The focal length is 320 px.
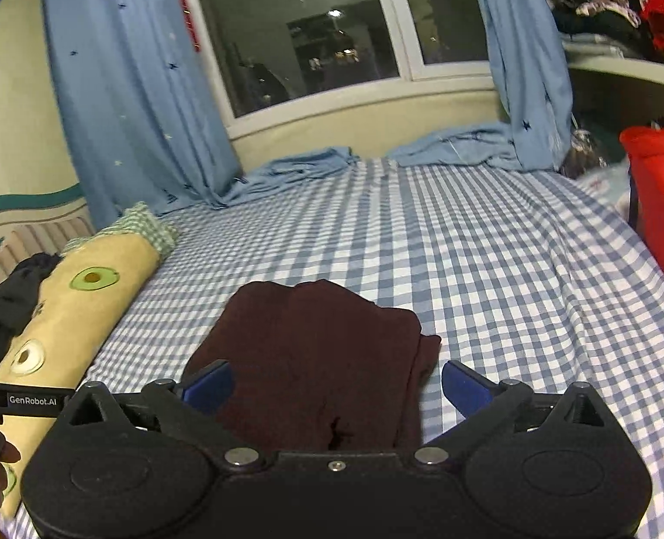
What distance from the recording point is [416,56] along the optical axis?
1.087 m

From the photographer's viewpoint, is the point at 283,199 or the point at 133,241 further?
the point at 283,199

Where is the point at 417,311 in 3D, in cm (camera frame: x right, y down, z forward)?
(13.4, 6.5, 49.2)

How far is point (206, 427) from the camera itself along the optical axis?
6.3 centimetres

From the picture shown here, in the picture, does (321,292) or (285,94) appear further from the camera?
(285,94)

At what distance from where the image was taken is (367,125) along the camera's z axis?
120.5cm

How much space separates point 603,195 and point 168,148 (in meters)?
1.555

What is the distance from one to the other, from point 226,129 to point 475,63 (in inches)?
42.76

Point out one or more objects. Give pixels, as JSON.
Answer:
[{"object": "red bag", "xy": [654, 203]}]

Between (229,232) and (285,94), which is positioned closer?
(229,232)

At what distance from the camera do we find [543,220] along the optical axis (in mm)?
571

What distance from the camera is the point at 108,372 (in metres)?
0.558

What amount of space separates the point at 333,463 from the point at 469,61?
4.820ft

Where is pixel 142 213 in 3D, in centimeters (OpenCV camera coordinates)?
(-63.7, -19.5, 95.1)

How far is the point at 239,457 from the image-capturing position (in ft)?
0.174

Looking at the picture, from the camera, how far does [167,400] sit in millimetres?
73

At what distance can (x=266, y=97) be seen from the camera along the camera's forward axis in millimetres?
1289

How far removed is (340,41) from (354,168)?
59.1 centimetres
